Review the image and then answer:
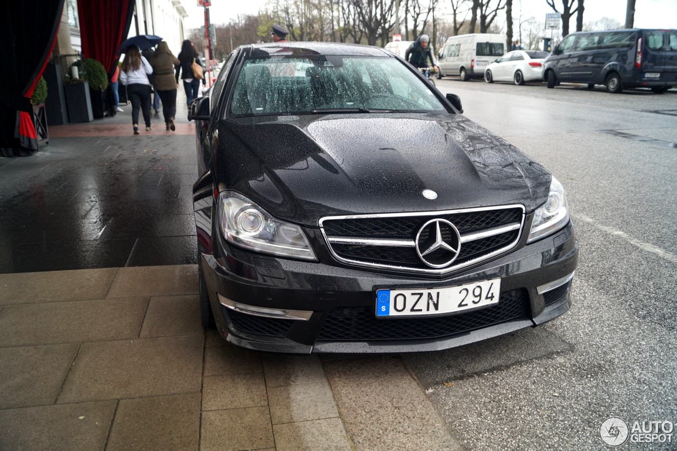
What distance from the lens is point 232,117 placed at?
3801mm

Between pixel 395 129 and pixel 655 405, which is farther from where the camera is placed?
pixel 395 129

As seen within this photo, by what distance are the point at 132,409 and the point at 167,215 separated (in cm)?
329

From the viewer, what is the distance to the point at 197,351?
3.08 m

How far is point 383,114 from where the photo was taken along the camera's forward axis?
390 centimetres

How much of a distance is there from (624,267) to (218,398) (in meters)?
2.99

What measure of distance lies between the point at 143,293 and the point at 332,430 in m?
1.86

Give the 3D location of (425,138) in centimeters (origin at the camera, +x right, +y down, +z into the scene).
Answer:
(49, -49, 337)

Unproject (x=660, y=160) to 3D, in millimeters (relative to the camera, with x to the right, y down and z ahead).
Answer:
(4224, -850, 7863)

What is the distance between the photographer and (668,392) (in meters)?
2.70

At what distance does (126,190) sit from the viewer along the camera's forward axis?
6695mm

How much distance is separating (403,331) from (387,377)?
1.04 feet

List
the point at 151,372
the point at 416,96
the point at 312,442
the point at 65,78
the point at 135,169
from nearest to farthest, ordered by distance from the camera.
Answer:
the point at 312,442
the point at 151,372
the point at 416,96
the point at 135,169
the point at 65,78

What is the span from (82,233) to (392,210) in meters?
3.47

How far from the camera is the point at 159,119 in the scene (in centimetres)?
1370

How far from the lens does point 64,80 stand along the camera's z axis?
12258mm

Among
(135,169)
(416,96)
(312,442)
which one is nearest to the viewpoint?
(312,442)

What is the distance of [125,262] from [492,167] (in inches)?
109

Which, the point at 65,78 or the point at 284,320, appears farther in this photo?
the point at 65,78

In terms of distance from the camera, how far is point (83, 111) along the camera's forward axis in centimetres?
1267

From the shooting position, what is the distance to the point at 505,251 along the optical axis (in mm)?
2748

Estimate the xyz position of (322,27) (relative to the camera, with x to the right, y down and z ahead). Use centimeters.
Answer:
(-159, -2008, 6091)

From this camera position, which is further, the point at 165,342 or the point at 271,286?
the point at 165,342
